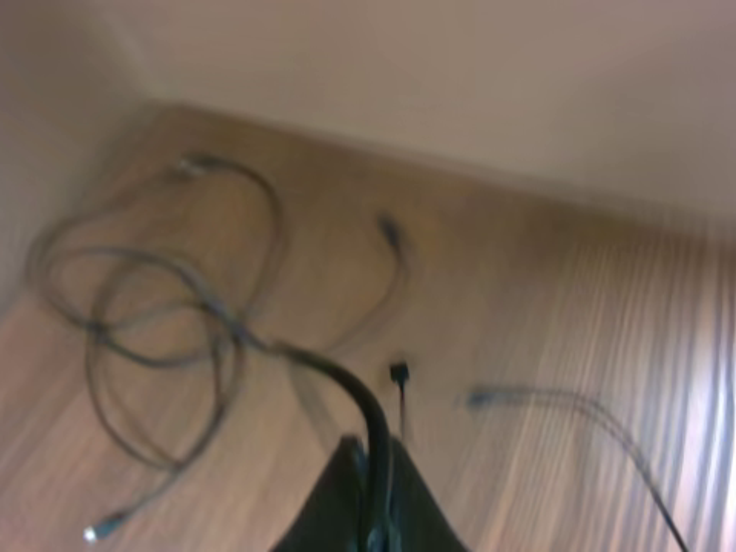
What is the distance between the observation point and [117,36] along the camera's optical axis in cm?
52.4

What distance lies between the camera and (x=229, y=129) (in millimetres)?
553

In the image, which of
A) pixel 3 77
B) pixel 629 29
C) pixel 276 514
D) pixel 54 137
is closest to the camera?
pixel 629 29

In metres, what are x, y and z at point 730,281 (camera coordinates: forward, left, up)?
(0.380, -0.281, -0.004)

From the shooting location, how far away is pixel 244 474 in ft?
1.297

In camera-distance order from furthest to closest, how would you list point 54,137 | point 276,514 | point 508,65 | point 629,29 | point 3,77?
1. point 54,137
2. point 3,77
3. point 276,514
4. point 508,65
5. point 629,29

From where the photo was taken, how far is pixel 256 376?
0.427 meters

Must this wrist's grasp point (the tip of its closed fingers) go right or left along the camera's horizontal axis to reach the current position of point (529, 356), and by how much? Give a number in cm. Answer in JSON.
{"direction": "right", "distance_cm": 12.6}

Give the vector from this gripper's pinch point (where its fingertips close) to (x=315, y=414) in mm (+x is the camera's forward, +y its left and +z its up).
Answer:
(309, 43, -78)

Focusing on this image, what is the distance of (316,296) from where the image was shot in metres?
0.446

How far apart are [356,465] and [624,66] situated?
13.14 inches

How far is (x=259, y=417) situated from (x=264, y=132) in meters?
0.303

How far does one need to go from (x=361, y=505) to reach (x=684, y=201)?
430 mm

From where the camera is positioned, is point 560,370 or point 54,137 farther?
point 54,137

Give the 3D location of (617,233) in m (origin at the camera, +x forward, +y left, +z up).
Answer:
(0.413, -0.209, 0.035)

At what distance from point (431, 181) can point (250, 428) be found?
27.3 cm

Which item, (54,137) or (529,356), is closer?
(529,356)

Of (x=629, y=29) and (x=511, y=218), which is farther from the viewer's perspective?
(x=511, y=218)

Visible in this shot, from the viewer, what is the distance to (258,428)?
1.339 ft

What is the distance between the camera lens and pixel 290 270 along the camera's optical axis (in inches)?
18.23

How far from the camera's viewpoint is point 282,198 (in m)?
0.499

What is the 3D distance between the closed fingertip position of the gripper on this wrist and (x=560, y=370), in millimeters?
322

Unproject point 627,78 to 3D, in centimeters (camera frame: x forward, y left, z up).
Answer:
(32.3, -17.1, 13.0)

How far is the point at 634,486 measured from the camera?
33.8 cm

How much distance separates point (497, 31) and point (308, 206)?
0.771 feet

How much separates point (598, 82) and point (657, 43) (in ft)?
0.141

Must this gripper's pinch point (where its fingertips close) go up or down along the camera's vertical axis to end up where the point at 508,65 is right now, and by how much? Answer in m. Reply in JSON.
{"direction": "up", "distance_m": 0.184}
